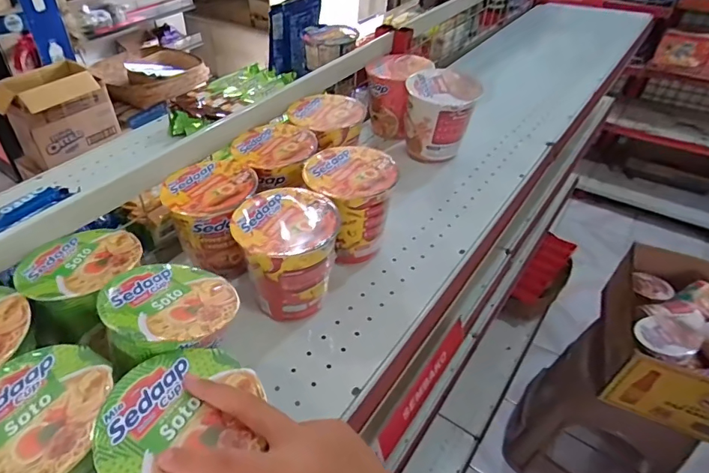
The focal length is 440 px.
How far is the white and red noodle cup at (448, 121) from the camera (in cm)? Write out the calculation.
Endpoints: (443, 68), (443, 161)
Physical span ≈ 14.0 cm
Span in pixels = 161 - 68 = 93 px
Depth = focal length * physical span / span in pixels = 440 * 14.0 / 93 = 66.2 cm
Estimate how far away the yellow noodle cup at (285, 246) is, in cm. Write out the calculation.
Endpoints: (285, 187), (285, 321)
Physical span ≈ 14.3 cm
Span in pixels = 321 - 187 = 134 px
Depth = focal length * physical span / span in pixels = 440 * 14.3 / 134 = 47.0 cm
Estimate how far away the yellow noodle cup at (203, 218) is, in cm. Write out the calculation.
Endpoints: (229, 158), (230, 279)
Physical span ≈ 14.3 cm
Span in pixels = sqrt((230 - 229)^2 + (279 - 158)^2) = 121 px
Depth = focal length * physical span / span in pixels = 440 * 14.3 / 121 = 52.0 cm
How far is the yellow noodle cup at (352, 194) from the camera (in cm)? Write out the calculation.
Endpoints: (350, 146), (350, 263)
Physical span ≈ 14.0 cm
Span in pixels = 263 - 146 = 117 px
Depth = focal length * physical span / span in pixels = 440 * 14.0 / 117 = 52.6 cm
